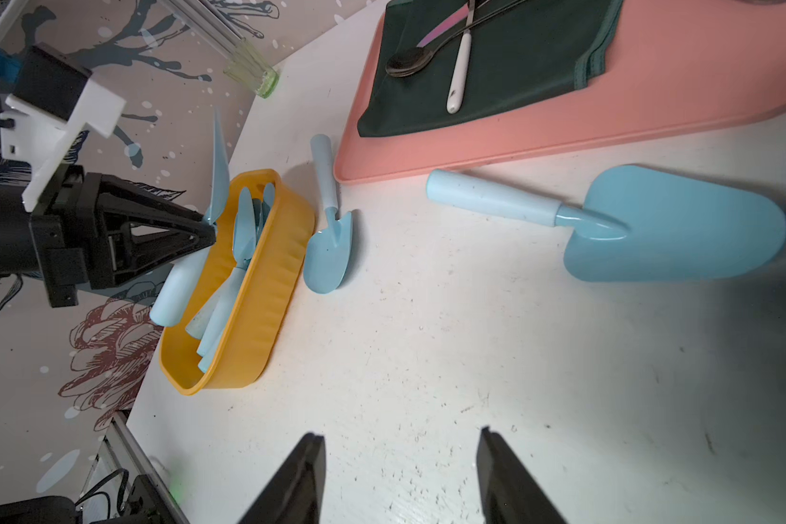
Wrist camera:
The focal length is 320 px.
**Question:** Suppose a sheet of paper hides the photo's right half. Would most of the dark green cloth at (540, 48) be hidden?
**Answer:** yes

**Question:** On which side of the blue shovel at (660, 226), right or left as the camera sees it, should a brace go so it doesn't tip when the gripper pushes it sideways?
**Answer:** right

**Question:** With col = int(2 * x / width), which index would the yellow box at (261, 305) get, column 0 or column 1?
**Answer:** column 0

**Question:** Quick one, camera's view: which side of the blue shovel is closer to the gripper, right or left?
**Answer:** left

